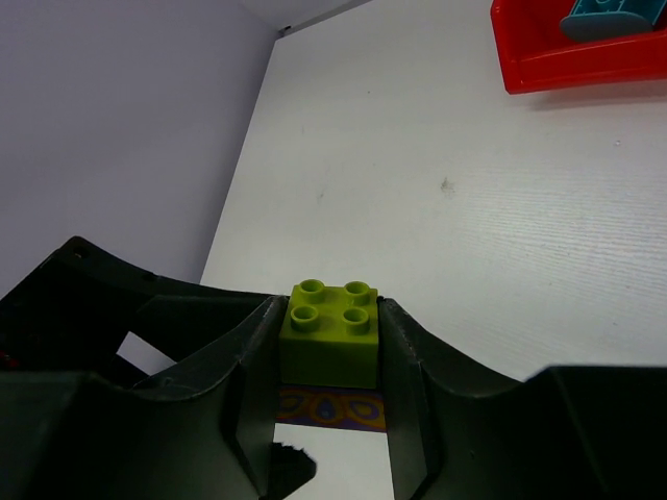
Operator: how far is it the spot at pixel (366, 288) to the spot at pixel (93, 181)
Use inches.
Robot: 26.7 in
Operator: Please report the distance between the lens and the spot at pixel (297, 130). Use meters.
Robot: 0.630 m
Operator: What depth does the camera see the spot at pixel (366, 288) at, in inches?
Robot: 5.7 in
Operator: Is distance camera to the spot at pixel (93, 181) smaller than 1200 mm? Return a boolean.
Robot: true
